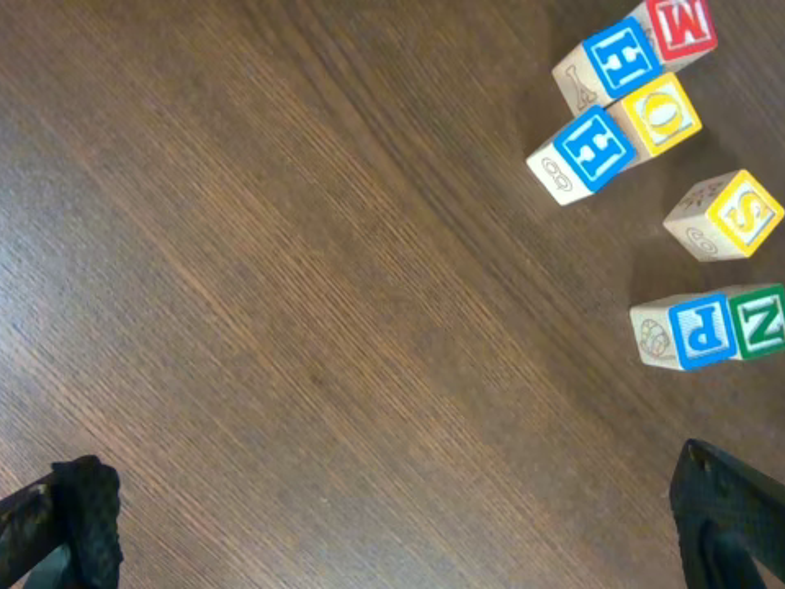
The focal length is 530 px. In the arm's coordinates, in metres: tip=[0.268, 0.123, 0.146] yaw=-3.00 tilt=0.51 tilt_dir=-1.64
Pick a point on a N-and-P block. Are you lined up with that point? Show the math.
N-and-P block: at (708, 324)
Going straight down, the gripper lands at: (336, 381)
Gap right in the image ≈ 0.169 m
Gap up in the image ≈ 0.028 m
Image right, in the arm's axes = (cos(yaw), sin(yaw)) = (cos(-3.00), sin(-3.00)) = (-0.990, -0.141)
Image up, in the arm's axes = (-sin(yaw), cos(yaw)) = (0.141, -0.990)
Move = gap right · image right + gap up · image up = 0.169 · (-0.990, -0.141) + 0.028 · (0.141, -0.990) = (-0.163, -0.052) m
Goal = tip + move = (0.268, 0.123) + (-0.163, -0.052) = (0.105, 0.071) m
Length of the move = √((-0.163)² + (-0.052)²) = 0.171 m
Lined up (within 0.02 m)? 0.171 ≥ 0.02, so no
